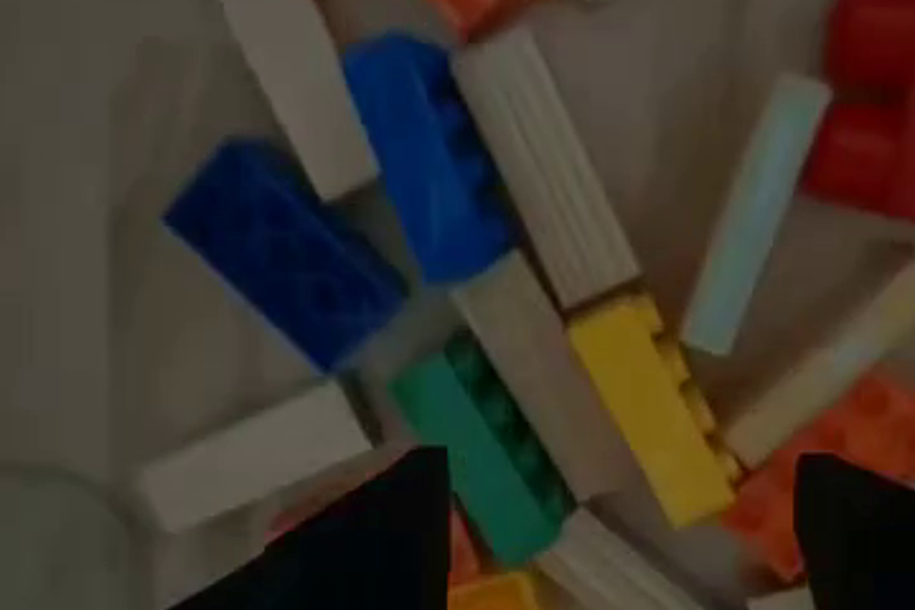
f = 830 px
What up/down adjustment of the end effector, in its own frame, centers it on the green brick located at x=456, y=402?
Down 3.9 cm.

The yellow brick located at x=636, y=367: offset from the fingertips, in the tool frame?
Right 1.2 cm; down 2.5 cm; forward 10.1 cm.

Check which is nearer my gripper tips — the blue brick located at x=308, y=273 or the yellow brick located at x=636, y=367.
The yellow brick.

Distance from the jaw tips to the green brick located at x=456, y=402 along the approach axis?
11.0 cm.

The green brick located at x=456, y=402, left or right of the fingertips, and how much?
Left 3.6 cm.

